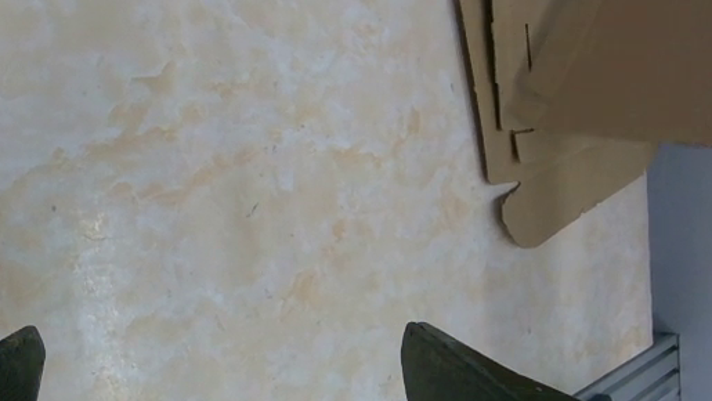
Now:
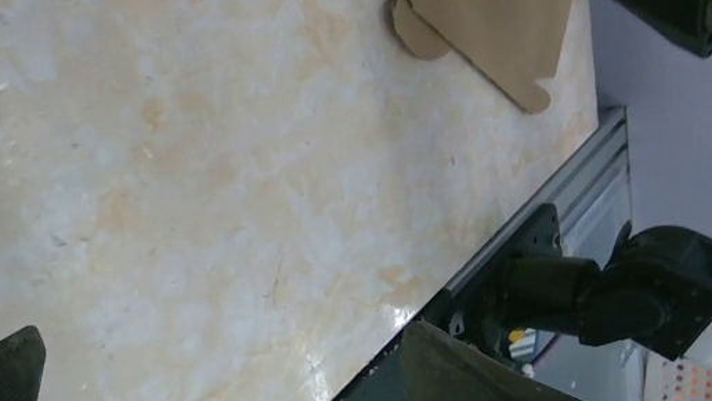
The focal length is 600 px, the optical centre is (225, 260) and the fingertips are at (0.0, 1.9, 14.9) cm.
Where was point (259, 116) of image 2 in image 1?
[401, 252]
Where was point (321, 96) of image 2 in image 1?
[443, 251]
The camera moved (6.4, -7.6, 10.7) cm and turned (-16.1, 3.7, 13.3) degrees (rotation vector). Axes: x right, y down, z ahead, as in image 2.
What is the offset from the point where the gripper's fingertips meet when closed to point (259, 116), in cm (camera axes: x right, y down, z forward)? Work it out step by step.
In image 1: (401, 252)
Lens distortion: small
Corrected for the turn = (401, 252) rotated by (16.1, -3.7, -13.3) degrees = (341, 43)
Parallax in x = 341 − 259 = 82 px
Pixels from centre = 341 − 225 = 116 px
Depth = (focal length × move right − pixels from centre × move ahead) / parallax = (600 × 6.4 − 116 × 10.7) / 82 = (3840 − 1241.2) / 82 = 2598.8 / 82 = 31.7 cm
Right of the camera = (x − centre x) × depth / focal length = (259 − 225) × 31.7 / 600 = 1.8 cm
Down from the camera = (y − centre y) × depth / focal length = (116 − 260) × 31.7 / 600 = -7.6 cm
From the fingertips = (right, down, depth) − fingertips = (1.8, -7.6, 31.7) − (0.0, 1.9, 14.9) = (1.8, -9.5, 16.8) cm
Between the fingers? no
